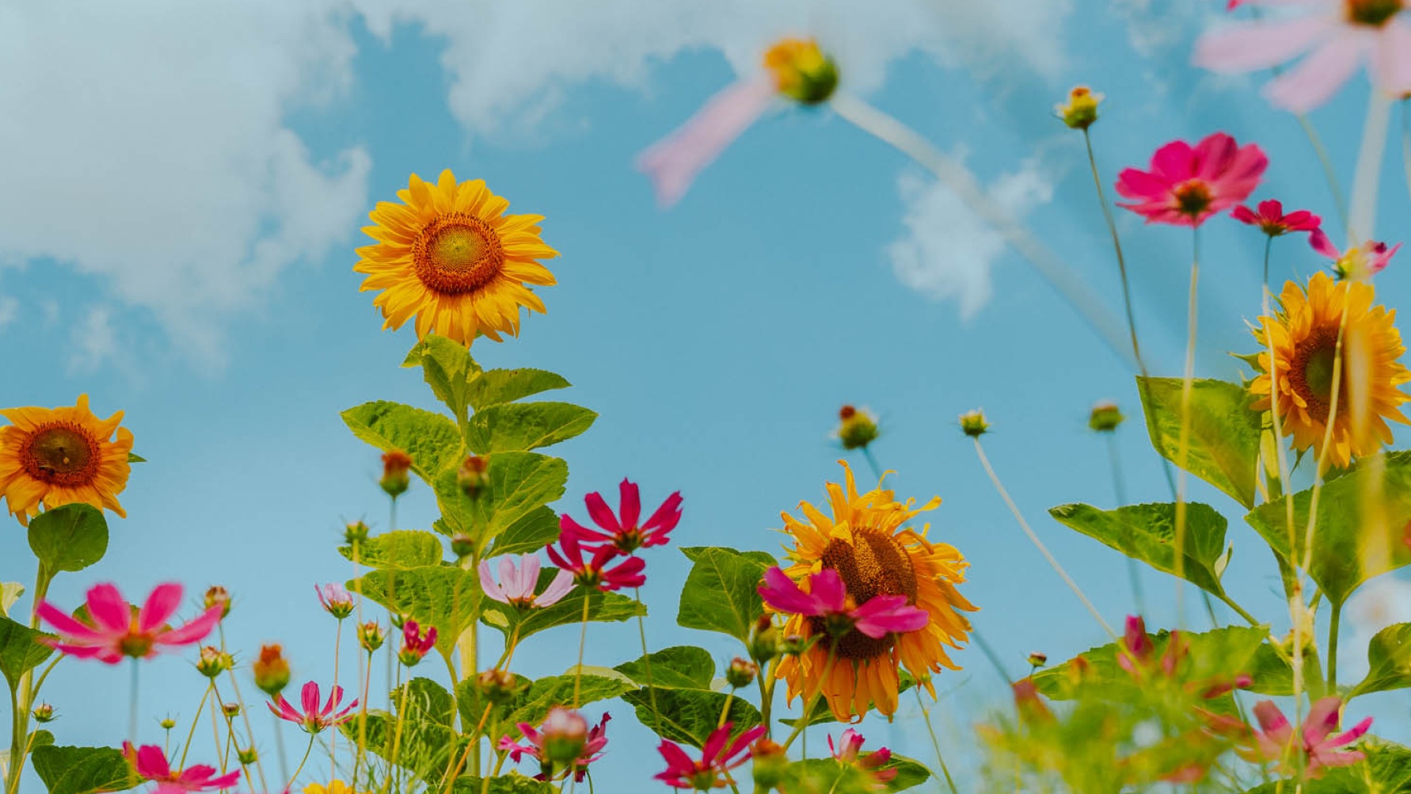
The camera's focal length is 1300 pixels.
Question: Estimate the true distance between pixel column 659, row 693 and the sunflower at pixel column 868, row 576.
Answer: approx. 17.7 cm

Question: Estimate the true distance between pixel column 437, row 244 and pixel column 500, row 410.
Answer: approx. 26.4 cm

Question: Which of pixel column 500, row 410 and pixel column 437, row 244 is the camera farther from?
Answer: pixel column 437, row 244

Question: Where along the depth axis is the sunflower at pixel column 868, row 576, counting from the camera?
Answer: approx. 95.9 cm

